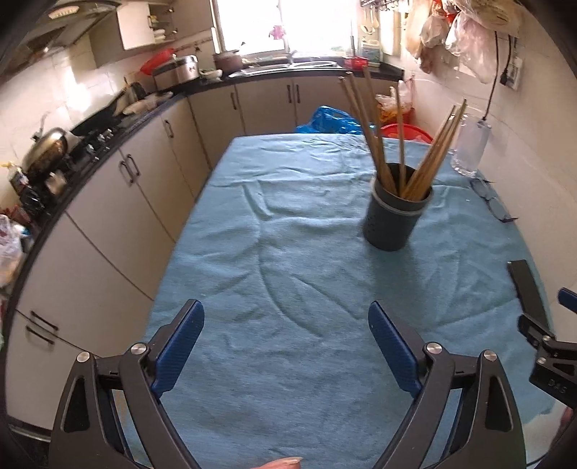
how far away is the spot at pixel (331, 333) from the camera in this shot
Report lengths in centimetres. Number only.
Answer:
23.3
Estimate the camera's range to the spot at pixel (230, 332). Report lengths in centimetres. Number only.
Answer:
24.0
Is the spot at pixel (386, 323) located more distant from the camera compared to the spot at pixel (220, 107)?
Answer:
No.
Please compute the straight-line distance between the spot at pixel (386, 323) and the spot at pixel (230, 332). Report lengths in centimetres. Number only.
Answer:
20.0
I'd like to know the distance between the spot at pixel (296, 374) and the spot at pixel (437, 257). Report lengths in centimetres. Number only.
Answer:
25.8
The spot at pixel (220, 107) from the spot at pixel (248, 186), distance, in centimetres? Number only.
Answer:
121.9
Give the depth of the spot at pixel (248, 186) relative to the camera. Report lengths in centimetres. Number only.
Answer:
41.0
